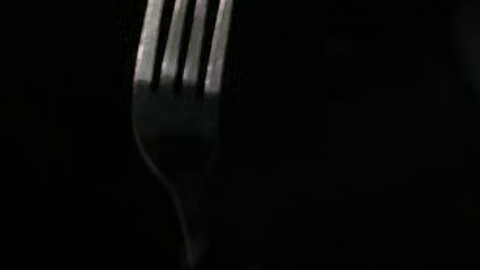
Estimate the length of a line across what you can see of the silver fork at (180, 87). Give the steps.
True span ≈ 1.9 cm
Opposite edges: (133, 82), (220, 92)
Span in pixels = √((220 − 133)² + (92 − 82)²) = 88 px
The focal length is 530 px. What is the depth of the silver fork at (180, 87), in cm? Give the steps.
Depth = focal length × true span ÷ span in pixels = 530 × 1.9 ÷ 88 = 11.4 cm
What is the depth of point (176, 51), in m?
0.115
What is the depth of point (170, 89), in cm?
11.3
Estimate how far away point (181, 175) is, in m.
0.110
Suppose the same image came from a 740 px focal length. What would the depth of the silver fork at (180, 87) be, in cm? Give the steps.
Depth = focal length × true span ÷ span in pixels = 740 × 1.9 ÷ 88 = 16.0 cm
